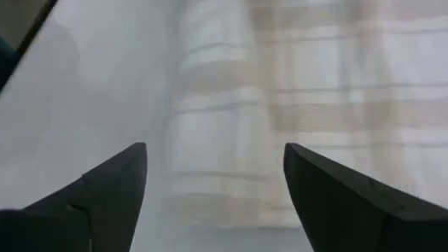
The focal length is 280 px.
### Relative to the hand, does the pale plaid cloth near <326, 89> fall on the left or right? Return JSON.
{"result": "right"}

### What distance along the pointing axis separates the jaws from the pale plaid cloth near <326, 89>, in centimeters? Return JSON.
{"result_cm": 9.2}

